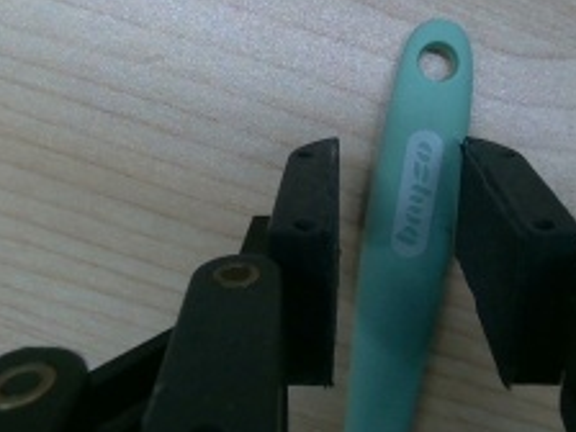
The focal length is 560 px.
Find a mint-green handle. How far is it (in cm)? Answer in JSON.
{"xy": [417, 173], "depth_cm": 9.4}
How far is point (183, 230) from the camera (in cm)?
11.8
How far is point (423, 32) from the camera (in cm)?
11.5
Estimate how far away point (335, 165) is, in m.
0.088
